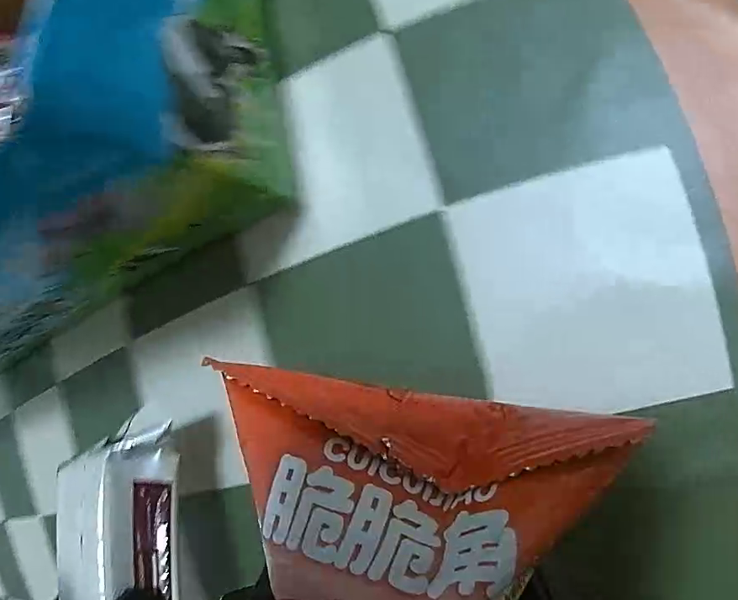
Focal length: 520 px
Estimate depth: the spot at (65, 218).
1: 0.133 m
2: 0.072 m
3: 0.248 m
1
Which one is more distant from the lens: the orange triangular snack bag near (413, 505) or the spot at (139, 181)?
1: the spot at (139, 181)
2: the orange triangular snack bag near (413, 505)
1
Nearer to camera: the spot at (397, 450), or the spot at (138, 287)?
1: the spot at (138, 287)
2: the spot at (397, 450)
2
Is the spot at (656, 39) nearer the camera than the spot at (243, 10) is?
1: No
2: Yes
2
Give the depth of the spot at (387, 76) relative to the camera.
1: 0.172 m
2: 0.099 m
1
